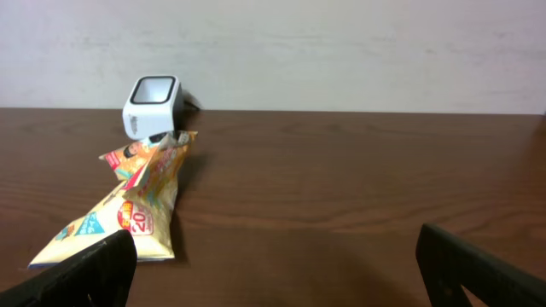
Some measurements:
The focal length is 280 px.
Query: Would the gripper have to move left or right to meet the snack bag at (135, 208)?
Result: left
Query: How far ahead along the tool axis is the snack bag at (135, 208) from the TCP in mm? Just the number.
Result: 144
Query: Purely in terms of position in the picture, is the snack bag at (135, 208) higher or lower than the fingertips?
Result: higher
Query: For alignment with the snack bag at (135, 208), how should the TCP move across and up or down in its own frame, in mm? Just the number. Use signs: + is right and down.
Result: (-130, 87)
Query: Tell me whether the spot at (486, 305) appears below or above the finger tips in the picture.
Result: below
